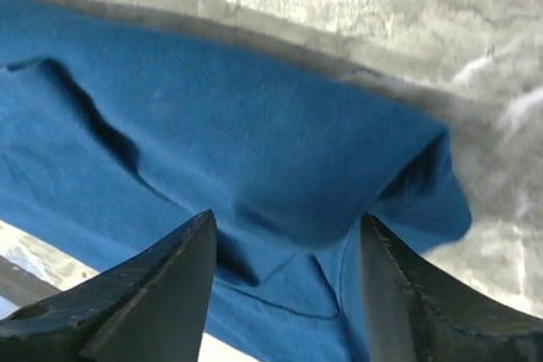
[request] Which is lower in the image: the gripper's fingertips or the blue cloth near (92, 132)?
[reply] The gripper's fingertips
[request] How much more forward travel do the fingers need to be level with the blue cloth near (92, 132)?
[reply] 3.9cm
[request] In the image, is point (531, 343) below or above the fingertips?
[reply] Below
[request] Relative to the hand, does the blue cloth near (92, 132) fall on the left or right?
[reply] Left
